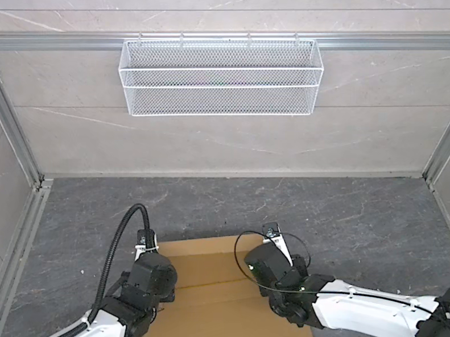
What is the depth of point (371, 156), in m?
1.230
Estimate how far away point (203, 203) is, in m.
1.170
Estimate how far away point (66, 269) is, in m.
1.035
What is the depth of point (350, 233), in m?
1.108
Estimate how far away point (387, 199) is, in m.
1.189
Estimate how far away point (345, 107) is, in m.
1.090
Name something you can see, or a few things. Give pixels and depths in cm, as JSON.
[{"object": "white wire mesh basket", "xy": [181, 76], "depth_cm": 91.9}]
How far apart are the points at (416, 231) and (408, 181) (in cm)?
20.6
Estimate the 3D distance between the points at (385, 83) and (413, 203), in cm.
35.4
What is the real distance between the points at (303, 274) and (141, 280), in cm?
33.2
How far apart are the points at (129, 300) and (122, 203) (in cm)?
52.7
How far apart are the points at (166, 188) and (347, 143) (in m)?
0.538
